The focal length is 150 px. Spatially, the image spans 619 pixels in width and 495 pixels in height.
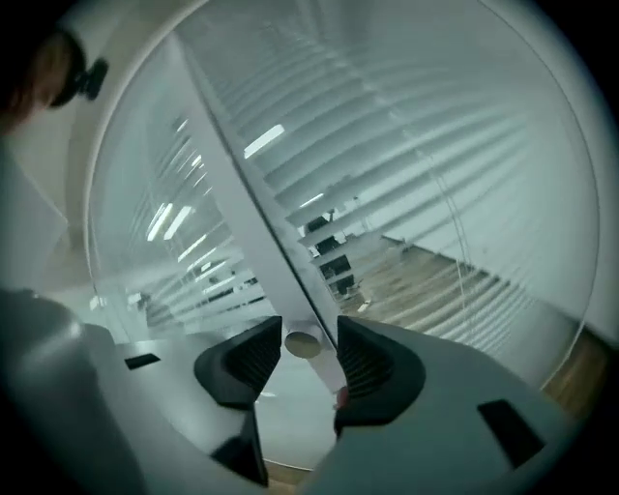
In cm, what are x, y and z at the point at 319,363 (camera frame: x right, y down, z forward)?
(0.9, 11.1, 11.4)

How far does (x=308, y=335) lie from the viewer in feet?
0.354

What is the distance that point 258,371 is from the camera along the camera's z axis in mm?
70

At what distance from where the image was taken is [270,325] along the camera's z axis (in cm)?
8.9

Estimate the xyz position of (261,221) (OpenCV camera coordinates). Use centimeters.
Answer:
(-4.1, -2.0, 11.9)

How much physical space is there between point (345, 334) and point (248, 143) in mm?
198

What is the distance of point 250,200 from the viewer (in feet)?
0.375

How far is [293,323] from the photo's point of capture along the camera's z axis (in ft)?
0.358

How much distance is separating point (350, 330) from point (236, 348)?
63 millimetres

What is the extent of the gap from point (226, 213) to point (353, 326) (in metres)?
0.130

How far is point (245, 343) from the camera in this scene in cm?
6.4

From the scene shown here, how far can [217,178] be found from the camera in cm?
11.1

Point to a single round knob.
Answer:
[303,342]

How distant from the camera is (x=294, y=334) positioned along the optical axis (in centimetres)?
11.5
